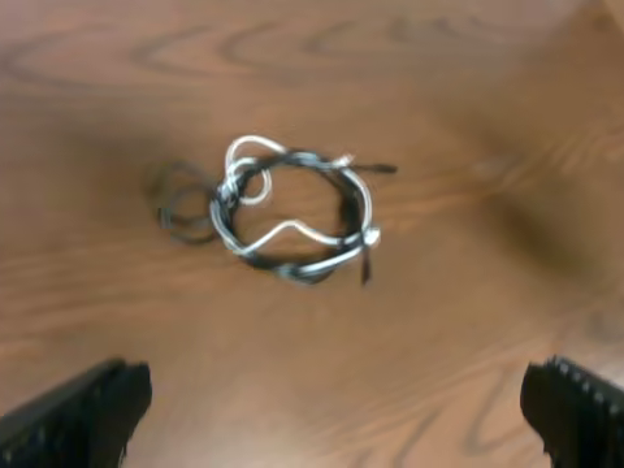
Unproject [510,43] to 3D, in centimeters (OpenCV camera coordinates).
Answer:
(31.9, -30.7, 65.6)

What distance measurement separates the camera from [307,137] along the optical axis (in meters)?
0.468

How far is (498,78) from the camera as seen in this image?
615 mm

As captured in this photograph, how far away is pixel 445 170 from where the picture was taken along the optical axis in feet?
1.685

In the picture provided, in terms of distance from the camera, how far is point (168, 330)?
0.356 metres

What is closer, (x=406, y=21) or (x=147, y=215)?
(x=147, y=215)

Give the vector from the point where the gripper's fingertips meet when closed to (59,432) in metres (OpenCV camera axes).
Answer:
(-0.045, -0.003, -0.027)

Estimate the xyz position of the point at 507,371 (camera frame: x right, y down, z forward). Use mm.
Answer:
(211, 148, 440)

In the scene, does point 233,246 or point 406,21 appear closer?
point 233,246

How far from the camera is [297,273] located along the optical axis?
40.5cm

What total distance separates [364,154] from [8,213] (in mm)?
340

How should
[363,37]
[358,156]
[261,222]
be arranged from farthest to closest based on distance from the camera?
[363,37] → [358,156] → [261,222]

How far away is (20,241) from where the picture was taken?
0.347 m

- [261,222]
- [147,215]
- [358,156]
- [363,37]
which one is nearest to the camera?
[147,215]

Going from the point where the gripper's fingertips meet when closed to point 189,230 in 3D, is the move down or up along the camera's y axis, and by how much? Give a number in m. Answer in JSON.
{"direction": "up", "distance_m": 0.037}

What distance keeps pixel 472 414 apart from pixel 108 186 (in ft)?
1.333

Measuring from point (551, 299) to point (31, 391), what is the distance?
52.6 centimetres

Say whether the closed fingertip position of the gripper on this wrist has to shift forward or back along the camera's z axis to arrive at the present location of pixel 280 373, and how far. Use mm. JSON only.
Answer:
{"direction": "forward", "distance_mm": 275}

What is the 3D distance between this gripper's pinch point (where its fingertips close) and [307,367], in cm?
29.6

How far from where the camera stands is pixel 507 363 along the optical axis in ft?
1.453

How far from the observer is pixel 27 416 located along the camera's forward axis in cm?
6.7

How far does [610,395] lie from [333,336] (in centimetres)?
33.4

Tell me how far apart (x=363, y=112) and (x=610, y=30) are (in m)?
0.644

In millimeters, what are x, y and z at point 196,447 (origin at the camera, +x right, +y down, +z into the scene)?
(-89, 166, 332)

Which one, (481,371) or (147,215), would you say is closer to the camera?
(147,215)

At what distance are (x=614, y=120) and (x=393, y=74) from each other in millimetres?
424

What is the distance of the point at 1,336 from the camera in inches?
12.66
